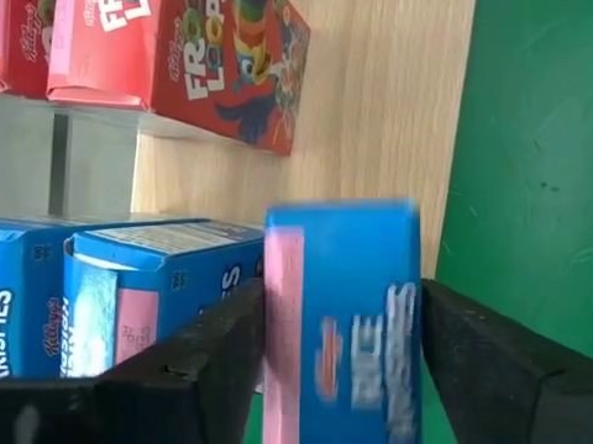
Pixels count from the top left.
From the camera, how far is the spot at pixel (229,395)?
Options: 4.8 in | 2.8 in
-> 2.8 in
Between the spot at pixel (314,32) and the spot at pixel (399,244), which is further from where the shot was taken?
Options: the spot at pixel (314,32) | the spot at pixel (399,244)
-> the spot at pixel (314,32)
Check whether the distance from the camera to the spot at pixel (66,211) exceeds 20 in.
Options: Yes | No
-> Yes
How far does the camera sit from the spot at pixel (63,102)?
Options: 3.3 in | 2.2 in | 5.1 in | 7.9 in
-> 5.1 in
